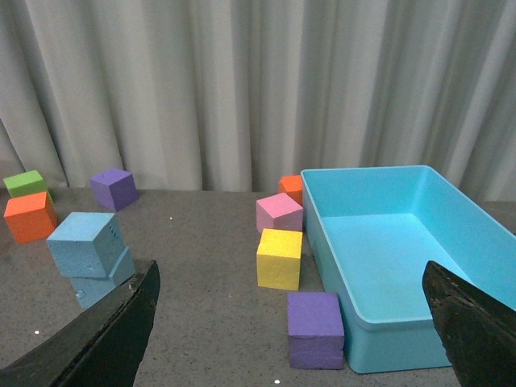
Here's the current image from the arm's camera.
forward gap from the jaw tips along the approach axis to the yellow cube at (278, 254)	0.256 metres
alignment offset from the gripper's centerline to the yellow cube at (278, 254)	right by 0.018 metres, then down by 0.209 metres
